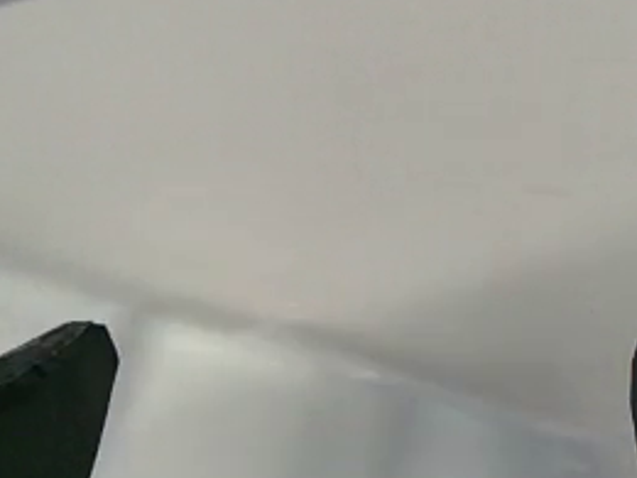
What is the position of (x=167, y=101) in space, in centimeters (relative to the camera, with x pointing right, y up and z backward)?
(-6.0, 5.6, -39.9)

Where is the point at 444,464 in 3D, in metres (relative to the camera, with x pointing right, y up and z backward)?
(0.047, -0.084, -0.355)

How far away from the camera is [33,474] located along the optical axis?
0.126 m

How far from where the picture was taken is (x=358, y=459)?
1.169ft

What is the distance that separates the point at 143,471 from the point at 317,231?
11.1 centimetres

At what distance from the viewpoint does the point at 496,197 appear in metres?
0.382

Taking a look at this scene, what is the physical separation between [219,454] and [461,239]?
0.407 ft

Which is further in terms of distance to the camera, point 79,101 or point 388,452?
point 79,101

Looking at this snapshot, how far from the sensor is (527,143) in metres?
0.388

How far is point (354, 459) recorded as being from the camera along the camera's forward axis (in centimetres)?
35.6

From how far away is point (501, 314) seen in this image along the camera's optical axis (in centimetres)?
37.0

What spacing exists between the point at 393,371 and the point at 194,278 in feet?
0.279

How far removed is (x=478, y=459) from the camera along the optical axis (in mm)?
355

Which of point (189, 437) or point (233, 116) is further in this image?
point (233, 116)

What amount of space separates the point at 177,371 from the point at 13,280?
2.84 inches

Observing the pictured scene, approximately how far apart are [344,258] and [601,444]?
0.399 ft

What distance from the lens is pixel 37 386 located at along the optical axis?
12.8cm

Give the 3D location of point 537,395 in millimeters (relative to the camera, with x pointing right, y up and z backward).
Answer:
(84, -60, -362)

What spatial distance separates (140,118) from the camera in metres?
0.398

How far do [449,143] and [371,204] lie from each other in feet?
0.135

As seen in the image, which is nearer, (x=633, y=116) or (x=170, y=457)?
(x=170, y=457)
